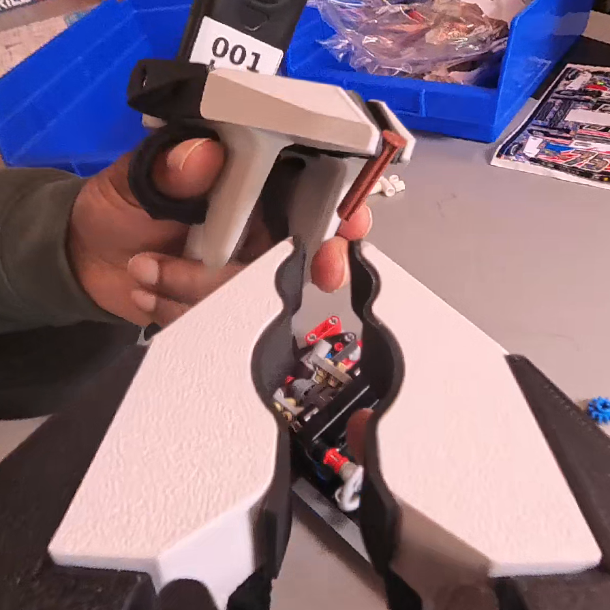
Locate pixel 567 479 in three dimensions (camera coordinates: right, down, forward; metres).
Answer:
(0.035, 0.023, 0.071)

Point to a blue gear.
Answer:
(602, 408)

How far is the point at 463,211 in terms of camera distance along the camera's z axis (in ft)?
1.31

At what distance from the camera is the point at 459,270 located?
0.35m

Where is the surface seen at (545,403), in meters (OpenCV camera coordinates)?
(0.037, 0.015, 0.083)

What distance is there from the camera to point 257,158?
153mm

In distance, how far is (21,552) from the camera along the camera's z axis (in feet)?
0.22

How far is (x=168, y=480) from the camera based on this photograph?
7.4 cm

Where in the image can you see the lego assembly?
(326, 378)

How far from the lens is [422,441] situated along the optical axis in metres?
0.08

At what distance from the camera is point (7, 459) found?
0.08 meters

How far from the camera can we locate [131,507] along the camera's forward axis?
0.07 meters
